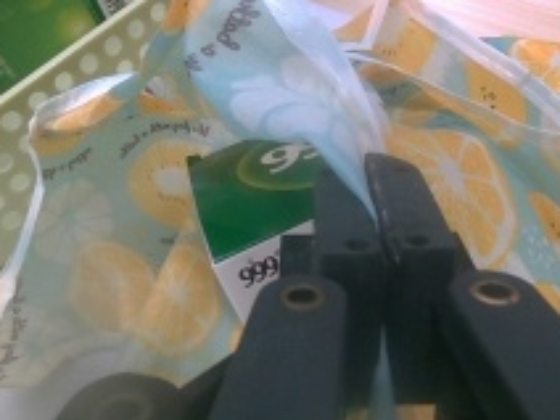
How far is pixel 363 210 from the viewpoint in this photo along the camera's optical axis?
0.300ft

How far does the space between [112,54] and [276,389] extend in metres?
0.258

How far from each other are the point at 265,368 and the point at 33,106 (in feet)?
0.797

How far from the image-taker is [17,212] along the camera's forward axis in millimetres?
292

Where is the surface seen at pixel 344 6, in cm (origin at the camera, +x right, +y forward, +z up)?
(4.6, 39.1, 14.3)

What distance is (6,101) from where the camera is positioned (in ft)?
0.838

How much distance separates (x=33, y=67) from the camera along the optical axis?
1.283 feet

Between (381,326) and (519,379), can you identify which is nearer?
(519,379)

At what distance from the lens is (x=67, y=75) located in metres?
0.270

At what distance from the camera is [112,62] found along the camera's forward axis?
0.286 meters

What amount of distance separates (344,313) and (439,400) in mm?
21

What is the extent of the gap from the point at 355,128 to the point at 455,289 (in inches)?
2.03

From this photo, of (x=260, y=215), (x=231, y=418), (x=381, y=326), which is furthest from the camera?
(x=260, y=215)

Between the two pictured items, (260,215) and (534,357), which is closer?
(534,357)

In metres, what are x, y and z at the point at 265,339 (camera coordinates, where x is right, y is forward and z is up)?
(-0.001, 0.064, -0.014)

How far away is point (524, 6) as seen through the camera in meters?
0.355

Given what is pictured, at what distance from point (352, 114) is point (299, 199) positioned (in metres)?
0.039

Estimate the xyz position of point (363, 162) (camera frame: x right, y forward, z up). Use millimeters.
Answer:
(16, 108, 9)

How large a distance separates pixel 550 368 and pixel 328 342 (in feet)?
0.075

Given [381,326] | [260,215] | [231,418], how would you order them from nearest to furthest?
[231,418] < [381,326] < [260,215]

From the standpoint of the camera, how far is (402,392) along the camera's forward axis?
81mm

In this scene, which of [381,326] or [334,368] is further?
[381,326]

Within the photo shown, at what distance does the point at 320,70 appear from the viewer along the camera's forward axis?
0.114 meters
